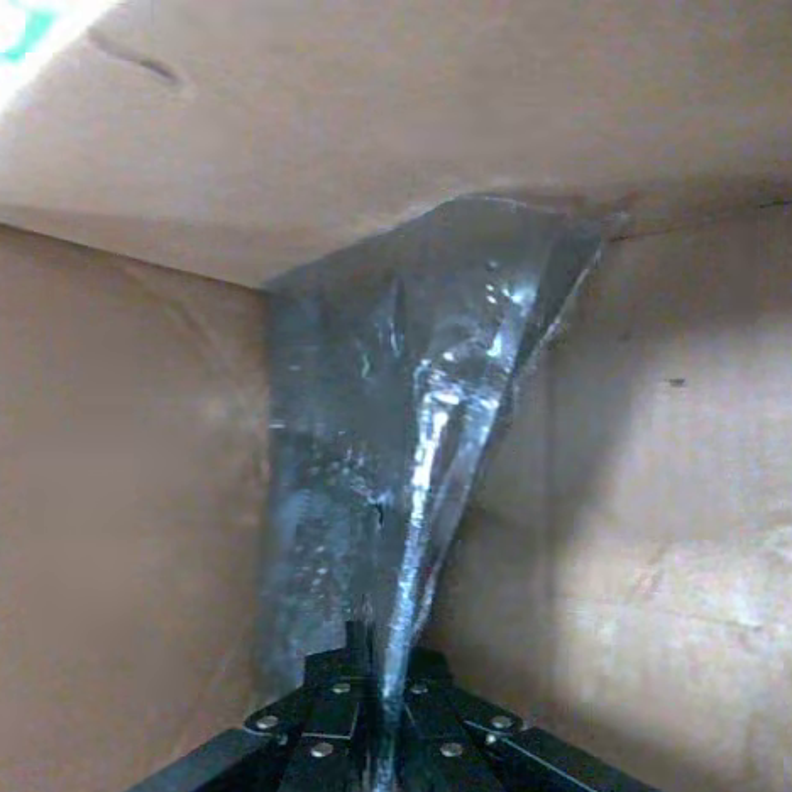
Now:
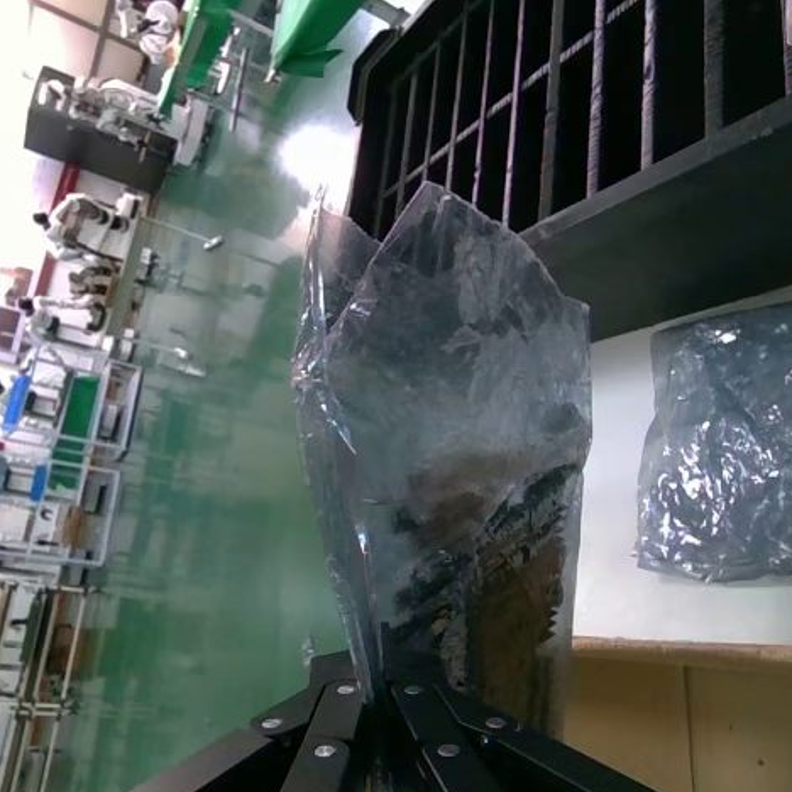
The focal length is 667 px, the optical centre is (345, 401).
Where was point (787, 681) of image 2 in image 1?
[750, 225]
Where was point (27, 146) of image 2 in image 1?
out of view
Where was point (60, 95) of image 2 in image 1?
out of view
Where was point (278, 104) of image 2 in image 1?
out of view
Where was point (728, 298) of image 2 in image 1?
out of view
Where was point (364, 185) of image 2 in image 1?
out of view
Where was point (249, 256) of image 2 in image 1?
out of view
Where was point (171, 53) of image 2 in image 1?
out of view
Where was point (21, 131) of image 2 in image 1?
out of view
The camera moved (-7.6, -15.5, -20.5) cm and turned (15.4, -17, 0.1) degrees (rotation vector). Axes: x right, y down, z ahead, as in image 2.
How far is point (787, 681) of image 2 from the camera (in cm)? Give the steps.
Match in image 1: (750, 225)
Lens distortion: small
Without the rotation = (750, 225) rotated by (-15.4, 17, -0.1) degrees = (1065, 386)
Parallax in y = 386 − 681 = -295 px
Pixels from centre = 386 − 401 = -15 px
Depth = (focal length × move down − pixels from centre × move ahead) / parallax = (667 × (-15.5) − (-15) × (-20.5)) / (-295) = (-10338.5 − 307.5) / (-295) = -10646 / (-295) = 36.1 cm
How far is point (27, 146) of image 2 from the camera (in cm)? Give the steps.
Match in image 1: out of view, so can't triangulate
Depth by eye ≈ 667.3 cm
